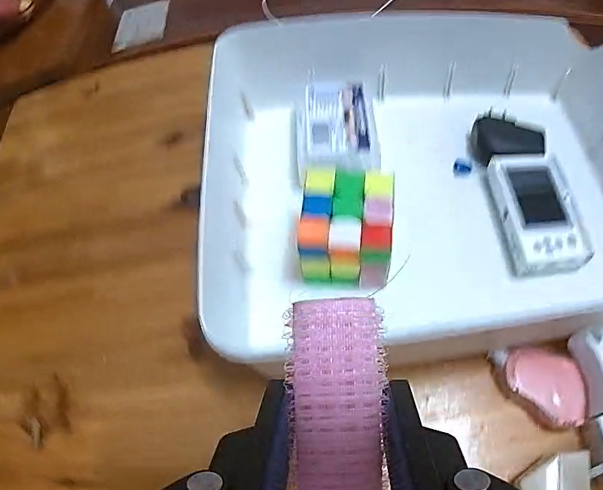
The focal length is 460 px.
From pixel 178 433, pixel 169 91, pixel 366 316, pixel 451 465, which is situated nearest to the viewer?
pixel 451 465

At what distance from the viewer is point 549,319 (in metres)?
0.199

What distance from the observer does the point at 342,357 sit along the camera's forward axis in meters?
0.111

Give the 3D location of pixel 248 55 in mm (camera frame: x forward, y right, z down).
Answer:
(330, -42, -144)

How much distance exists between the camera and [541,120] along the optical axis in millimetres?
359

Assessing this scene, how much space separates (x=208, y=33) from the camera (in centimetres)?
90.9

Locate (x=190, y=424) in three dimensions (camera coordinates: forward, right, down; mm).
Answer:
(268, -70, 110)

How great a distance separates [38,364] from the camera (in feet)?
0.965

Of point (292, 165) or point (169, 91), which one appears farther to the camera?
point (169, 91)

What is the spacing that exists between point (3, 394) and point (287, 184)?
0.893ft

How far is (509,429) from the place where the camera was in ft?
0.811

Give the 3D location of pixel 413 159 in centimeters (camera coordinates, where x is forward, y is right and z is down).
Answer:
(34.7, 8.6, -6.7)

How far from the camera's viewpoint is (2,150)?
40.5 centimetres

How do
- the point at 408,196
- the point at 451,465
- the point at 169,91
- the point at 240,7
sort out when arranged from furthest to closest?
the point at 240,7 → the point at 169,91 → the point at 408,196 → the point at 451,465

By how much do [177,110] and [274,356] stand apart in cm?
27.6

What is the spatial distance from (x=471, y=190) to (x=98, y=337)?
0.957 feet

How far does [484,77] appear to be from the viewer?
14.05 inches

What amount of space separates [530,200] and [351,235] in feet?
0.450

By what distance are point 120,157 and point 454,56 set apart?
0.291m

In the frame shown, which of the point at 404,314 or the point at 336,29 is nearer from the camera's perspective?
the point at 404,314

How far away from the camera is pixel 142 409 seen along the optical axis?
0.274 meters

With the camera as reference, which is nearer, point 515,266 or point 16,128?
point 515,266

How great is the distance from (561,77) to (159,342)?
396 mm
